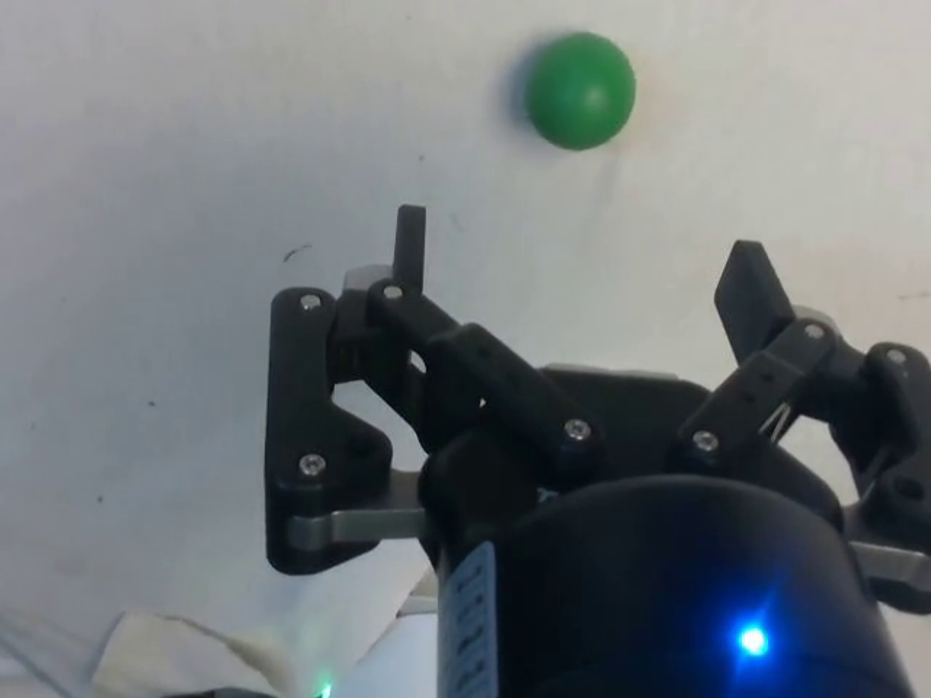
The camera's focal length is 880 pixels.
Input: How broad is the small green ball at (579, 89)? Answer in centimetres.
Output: 4.1 centimetres.
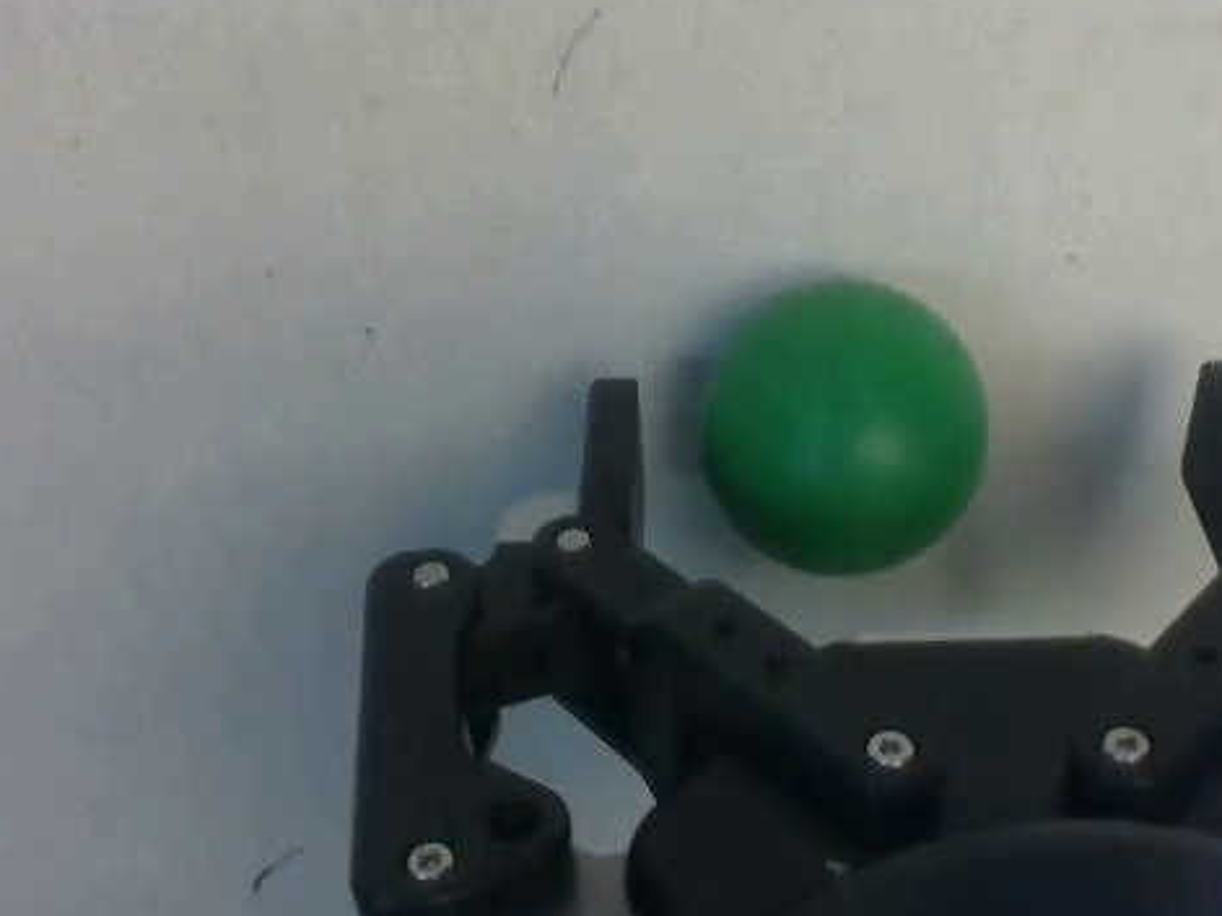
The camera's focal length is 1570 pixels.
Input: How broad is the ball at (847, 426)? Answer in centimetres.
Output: 4.1 centimetres.
